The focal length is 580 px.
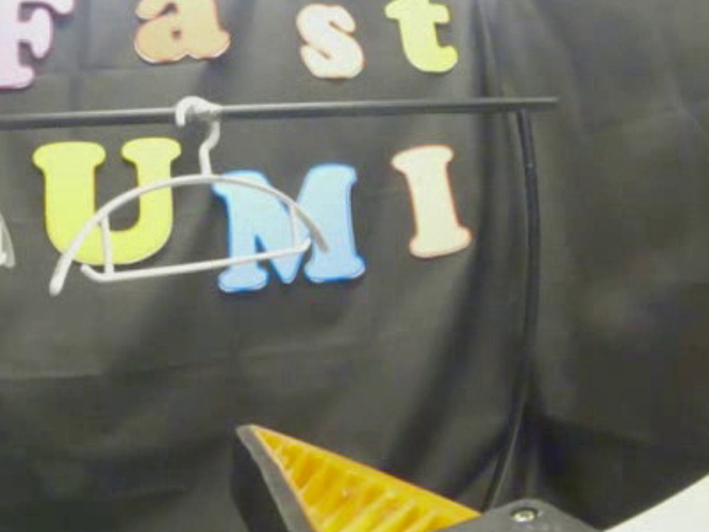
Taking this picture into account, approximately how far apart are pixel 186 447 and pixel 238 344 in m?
0.299

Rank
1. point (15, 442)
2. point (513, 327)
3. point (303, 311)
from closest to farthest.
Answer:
point (15, 442) < point (303, 311) < point (513, 327)

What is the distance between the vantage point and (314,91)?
1.479 meters

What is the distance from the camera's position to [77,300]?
1.150 meters

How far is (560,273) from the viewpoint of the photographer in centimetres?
135.7

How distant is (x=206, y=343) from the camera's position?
4.185 feet

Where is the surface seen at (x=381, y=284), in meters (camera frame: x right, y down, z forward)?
(0.072, 0.054, 1.463)

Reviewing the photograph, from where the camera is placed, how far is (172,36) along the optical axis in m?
1.339

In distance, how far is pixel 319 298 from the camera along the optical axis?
55.12 inches

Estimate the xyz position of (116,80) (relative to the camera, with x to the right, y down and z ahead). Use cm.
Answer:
(-58.5, -53.4, 126.5)

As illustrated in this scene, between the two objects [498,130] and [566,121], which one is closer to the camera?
[566,121]

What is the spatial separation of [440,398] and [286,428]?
1.412ft

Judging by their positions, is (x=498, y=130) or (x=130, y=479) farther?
(x=498, y=130)

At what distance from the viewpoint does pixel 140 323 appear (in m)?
1.212

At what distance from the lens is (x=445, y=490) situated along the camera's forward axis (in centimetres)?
151.5

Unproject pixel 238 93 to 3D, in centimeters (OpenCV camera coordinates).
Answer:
(-28.8, -50.9, 139.6)

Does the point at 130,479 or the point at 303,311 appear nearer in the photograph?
the point at 130,479

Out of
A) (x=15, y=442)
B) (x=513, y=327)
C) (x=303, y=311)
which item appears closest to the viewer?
(x=15, y=442)

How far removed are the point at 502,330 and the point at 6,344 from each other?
1287 millimetres

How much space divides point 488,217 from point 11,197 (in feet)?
4.130

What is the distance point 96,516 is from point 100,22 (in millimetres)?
1448

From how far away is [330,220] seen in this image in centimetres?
143.2

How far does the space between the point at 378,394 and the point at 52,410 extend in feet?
2.585
